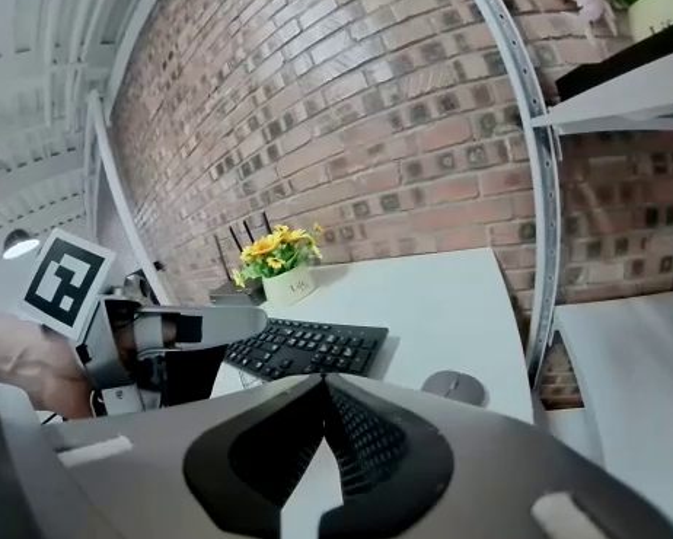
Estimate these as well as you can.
1. what depth is point 446,257 at
In cm, please. No need to be exact. Number only.
49
2. Point 309,176 and point 165,287: which one is nearer to the camera?
point 309,176
3. Compute the depth of point 510,402 in camera coordinates. In cm, please. No need to be exact. Number only.
16
